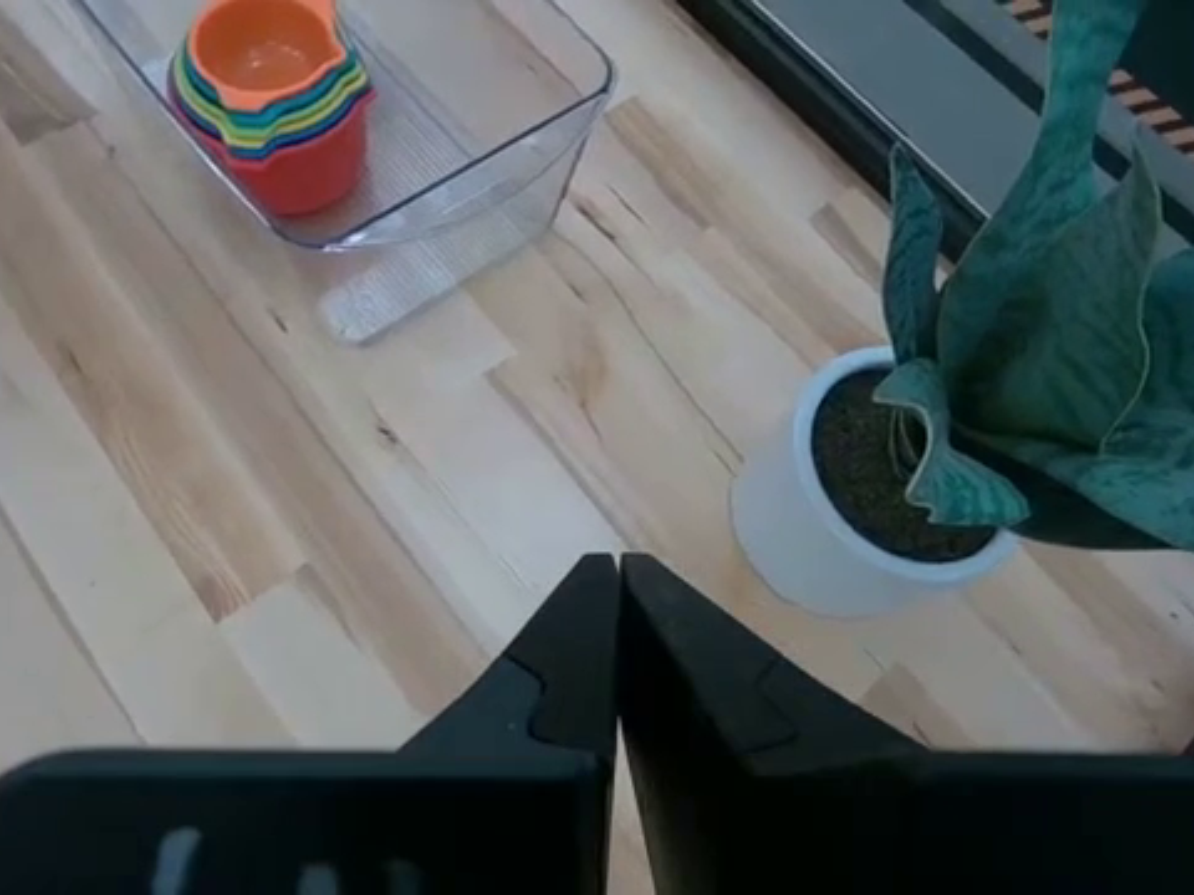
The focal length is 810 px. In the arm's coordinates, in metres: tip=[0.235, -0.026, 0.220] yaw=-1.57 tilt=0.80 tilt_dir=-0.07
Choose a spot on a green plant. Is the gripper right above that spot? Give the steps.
Green plant: at (1108, 381)
Where the gripper would land: (526, 748)
Gap right in the picture ~ 0.127 m
Gap up in the picture ~ 0.067 m
Picture right, in the arm's axes = (cos(yaw), sin(yaw)) = (cos(-1.57), sin(-1.57)) = (0.001, -1.000)
Picture up, in the arm's axes = (-sin(yaw), cos(yaw)) = (1.000, 0.001)
Move = gap right * picture right + gap up * picture up = 0.127 * (0.001, -1.000) + 0.067 * (1.000, 0.001) = (0.067, -0.127) m
Goal = tip + move = (0.235, -0.026) + (0.067, -0.127) = (0.302, -0.153) m
Distance to move = sqrt(0.067**2 + (-0.127)**2) = 0.144 m
Lined up (within 0.02 m)? 0.144 >= 0.02, so no
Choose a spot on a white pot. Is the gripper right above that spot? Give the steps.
White pot: at (824, 568)
Where the gripper would land: (526, 748)
Gap right in the picture ~ 0.112 m
Gap up in the picture ~ 0.063 m
Picture right, in the arm's axes = (cos(yaw), sin(yaw)) = (cos(-1.57), sin(-1.57)) = (0.001, -1.000)
Picture up, in the arm's axes = (-sin(yaw), cos(yaw)) = (1.000, 0.001)
Move = gap right * picture right + gap up * picture up = 0.112 * (0.001, -1.000) + 0.063 * (1.000, 0.001) = (0.063, -0.112) m
Goal = tip + move = (0.235, -0.026) + (0.063, -0.112) = (0.298, -0.138) m
Distance to move = sqrt(0.063**2 + (-0.112)**2) = 0.129 m
Lined up (within 0.02 m)? 0.129 >= 0.02, so no
